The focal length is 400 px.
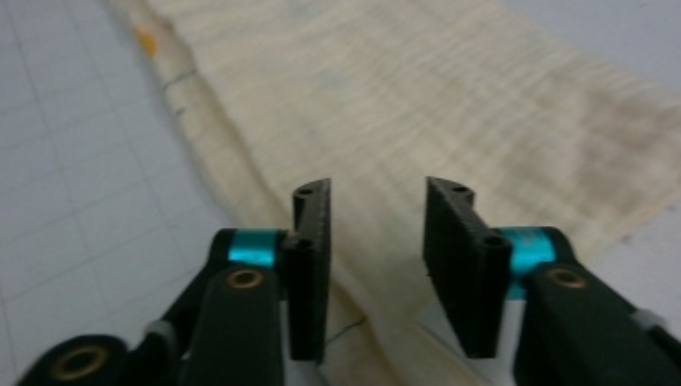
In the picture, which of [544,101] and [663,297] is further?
[544,101]

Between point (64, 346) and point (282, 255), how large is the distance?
0.114ft

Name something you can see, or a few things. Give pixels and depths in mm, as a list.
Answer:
- cloth (409, 95): 159 mm

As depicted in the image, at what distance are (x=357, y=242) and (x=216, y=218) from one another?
0.149ft

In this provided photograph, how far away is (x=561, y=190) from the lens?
0.449ft

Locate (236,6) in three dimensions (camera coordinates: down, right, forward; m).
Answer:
(-0.088, -0.049, 0.189)

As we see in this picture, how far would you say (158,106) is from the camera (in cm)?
15.3

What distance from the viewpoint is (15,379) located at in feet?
0.331

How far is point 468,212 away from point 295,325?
0.132 ft

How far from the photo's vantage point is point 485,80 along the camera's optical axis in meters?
0.165

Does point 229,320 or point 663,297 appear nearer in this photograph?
point 229,320

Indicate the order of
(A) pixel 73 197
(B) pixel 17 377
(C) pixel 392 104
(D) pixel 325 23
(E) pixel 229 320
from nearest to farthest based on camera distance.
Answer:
(E) pixel 229 320 < (B) pixel 17 377 < (A) pixel 73 197 < (C) pixel 392 104 < (D) pixel 325 23

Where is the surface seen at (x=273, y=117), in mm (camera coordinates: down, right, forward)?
(-28, -25, 151)

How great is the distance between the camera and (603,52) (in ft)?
0.581

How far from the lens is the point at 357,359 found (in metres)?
0.105

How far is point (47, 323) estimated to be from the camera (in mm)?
109

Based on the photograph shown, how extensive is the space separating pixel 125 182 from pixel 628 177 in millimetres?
172

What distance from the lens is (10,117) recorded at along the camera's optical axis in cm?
14.9
